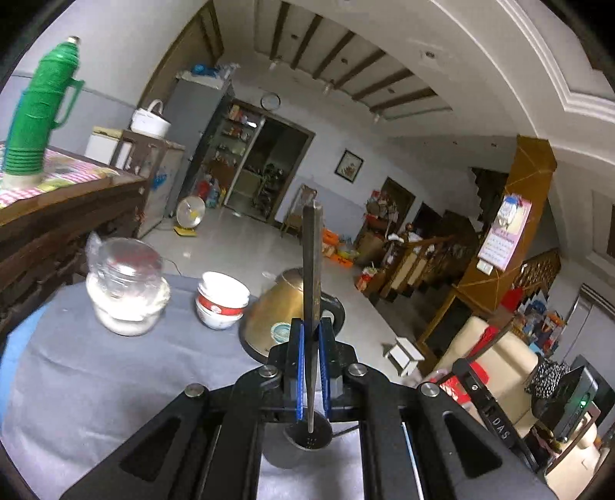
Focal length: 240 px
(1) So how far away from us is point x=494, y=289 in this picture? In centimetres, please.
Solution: 159.9 centimetres
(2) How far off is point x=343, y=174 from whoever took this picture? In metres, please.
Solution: 4.602 metres
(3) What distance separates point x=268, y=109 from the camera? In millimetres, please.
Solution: 3745 millimetres
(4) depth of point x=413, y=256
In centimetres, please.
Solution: 311.2 centimetres
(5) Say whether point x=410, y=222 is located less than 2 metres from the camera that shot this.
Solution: no
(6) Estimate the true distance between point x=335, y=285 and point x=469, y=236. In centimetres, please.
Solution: 267.1 centimetres
